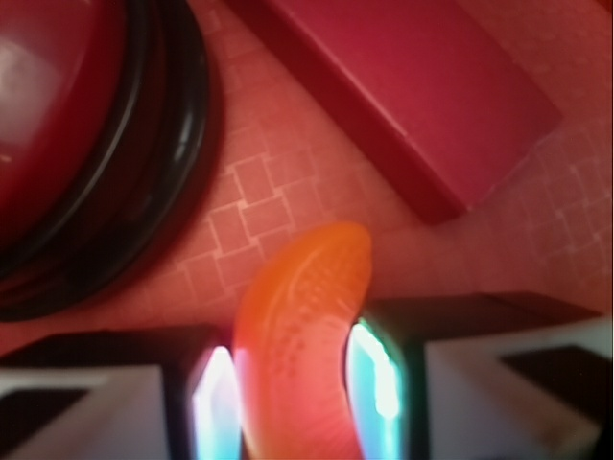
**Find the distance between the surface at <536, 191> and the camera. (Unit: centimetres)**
6.7 centimetres.

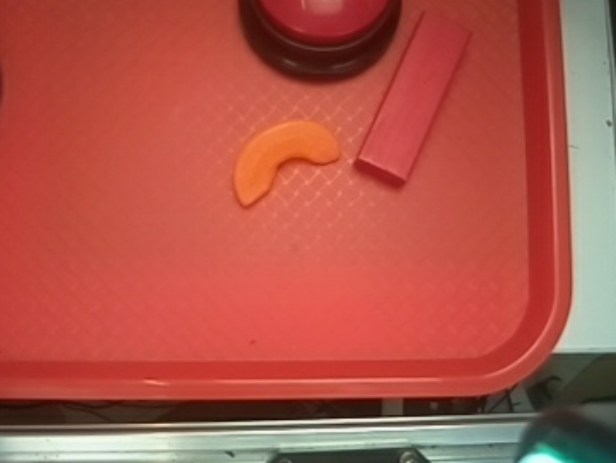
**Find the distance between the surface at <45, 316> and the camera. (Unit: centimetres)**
29.3 centimetres.

